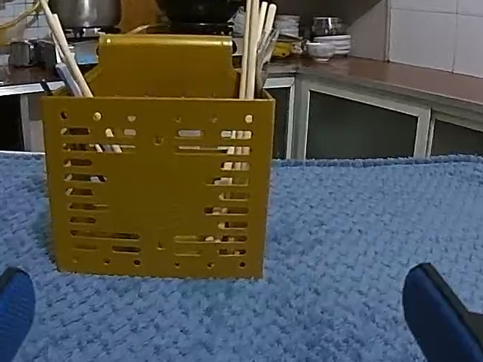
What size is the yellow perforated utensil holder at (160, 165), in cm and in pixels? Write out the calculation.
Physical size: about 18.3 cm
Edge pixels: (152, 276), (160, 35)
Apparent size = sqrt((160 - 152)^2 + (276 - 35)^2) = 241 px
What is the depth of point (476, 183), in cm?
49.1
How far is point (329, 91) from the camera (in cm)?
141.7
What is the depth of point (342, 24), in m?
1.952
